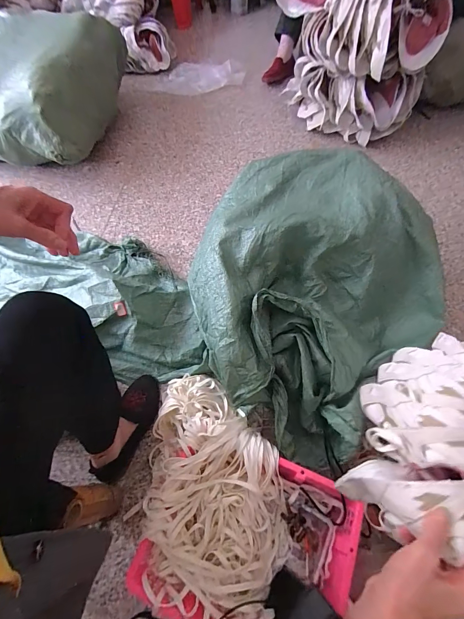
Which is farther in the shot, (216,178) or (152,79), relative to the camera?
(152,79)

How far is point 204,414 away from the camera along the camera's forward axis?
62.5cm

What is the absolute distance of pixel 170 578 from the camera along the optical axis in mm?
510

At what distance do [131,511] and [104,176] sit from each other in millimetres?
974

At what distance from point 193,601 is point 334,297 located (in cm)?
58.7

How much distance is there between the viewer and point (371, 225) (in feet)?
1.849

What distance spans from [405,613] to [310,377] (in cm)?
33.6

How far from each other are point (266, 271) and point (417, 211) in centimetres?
31.8

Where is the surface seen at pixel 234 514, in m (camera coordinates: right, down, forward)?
(0.005, 0.370, 0.550)

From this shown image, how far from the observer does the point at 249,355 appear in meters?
0.566

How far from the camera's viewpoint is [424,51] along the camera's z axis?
83.1cm

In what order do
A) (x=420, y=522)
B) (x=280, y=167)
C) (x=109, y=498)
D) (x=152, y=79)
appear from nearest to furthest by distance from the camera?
(x=420, y=522), (x=109, y=498), (x=280, y=167), (x=152, y=79)

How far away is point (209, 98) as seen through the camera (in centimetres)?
120.1

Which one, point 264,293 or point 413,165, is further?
point 413,165

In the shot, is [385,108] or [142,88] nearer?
[385,108]

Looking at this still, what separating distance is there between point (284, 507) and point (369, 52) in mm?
1122

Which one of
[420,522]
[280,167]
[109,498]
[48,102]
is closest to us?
[420,522]

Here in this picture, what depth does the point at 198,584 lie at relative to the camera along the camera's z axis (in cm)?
49.7

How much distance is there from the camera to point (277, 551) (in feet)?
1.858

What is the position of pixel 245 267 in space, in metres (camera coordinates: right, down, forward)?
(0.027, -0.082, 0.590)

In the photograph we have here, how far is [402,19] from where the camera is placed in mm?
788

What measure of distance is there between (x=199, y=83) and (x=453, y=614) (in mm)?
1524

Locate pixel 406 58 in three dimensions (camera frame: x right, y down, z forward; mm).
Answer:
(485, -695, 844)
